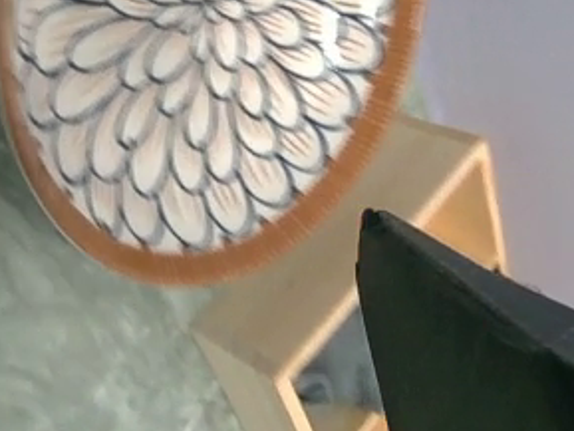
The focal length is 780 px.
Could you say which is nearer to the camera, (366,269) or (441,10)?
(366,269)

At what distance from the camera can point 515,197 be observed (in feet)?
1.496

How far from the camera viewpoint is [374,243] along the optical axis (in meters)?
0.141

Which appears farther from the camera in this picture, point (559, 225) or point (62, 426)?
point (559, 225)

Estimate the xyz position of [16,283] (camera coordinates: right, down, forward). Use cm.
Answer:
(-9.6, 2.5, 27.2)

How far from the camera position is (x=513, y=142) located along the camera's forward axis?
0.427 meters

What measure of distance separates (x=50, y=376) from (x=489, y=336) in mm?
237

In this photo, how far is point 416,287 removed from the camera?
11.9cm

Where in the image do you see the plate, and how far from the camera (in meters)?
(209,2), 0.294 meters

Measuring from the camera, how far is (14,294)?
0.272 meters

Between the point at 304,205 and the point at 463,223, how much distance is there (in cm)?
12.6

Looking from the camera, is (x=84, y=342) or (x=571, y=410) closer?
(x=571, y=410)

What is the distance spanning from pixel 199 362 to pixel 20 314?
0.350ft

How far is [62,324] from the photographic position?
0.963ft

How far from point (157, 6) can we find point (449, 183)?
6.56 inches

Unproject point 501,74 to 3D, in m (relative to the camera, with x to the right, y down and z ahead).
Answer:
(0.104, -0.070, 0.398)

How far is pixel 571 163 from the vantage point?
414 millimetres

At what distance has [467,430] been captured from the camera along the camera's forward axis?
0.102 meters
